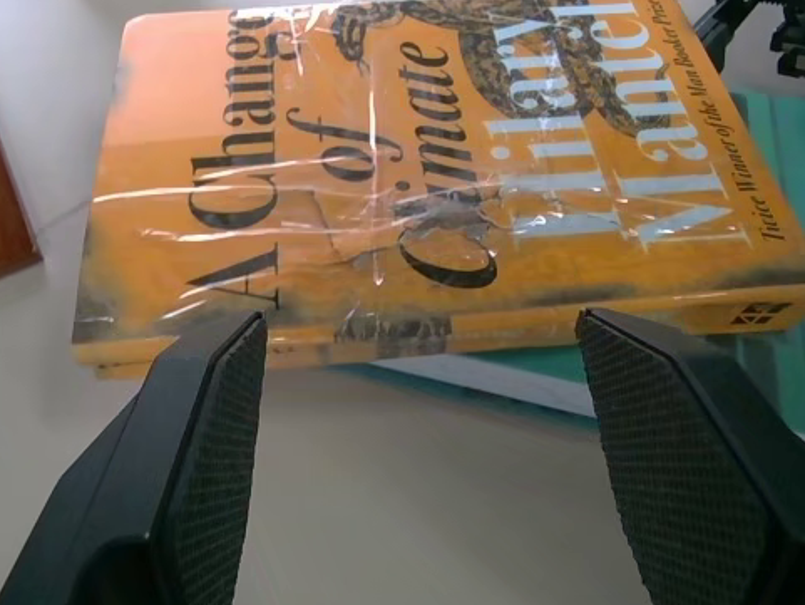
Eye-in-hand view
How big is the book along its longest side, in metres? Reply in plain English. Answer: Around 0.246 metres, longest side.
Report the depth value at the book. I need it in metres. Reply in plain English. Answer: Close to 0.246 metres.
